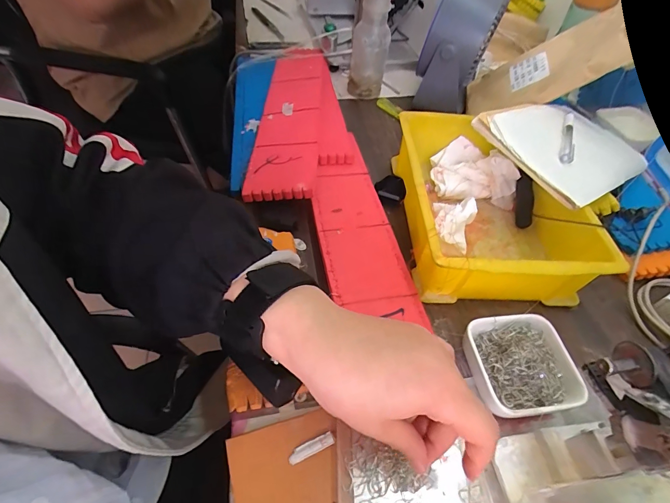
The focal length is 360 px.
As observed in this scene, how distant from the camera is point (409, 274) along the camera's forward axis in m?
0.35

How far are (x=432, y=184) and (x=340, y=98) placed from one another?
25.8 centimetres

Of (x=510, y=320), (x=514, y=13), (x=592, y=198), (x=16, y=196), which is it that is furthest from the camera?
(x=514, y=13)

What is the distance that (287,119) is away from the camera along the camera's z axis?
1.612 ft

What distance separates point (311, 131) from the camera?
0.46m

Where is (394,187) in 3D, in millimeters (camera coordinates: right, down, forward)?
(74, -80, 442)

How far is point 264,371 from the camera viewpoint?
25.2cm

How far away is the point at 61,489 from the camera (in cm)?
20.4

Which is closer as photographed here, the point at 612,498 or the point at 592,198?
the point at 612,498

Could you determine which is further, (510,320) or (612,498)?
(510,320)

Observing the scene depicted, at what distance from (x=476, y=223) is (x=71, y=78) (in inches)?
32.09

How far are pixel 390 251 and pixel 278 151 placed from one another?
0.19 meters

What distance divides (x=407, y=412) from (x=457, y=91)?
516mm

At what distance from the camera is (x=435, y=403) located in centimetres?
19.8

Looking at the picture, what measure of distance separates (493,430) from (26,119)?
0.33 meters

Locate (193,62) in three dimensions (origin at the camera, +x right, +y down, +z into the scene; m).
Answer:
(-0.304, -0.408, 0.769)

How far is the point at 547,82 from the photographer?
0.48m

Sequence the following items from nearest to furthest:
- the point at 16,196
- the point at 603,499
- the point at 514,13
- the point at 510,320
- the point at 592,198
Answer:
the point at 16,196 → the point at 603,499 → the point at 510,320 → the point at 592,198 → the point at 514,13

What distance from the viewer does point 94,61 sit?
26.76 inches

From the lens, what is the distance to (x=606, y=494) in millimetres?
244

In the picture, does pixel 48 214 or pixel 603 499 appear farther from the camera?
pixel 603 499

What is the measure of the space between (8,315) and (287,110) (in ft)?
1.36

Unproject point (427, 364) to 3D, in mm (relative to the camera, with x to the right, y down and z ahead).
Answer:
(52, 64, 202)
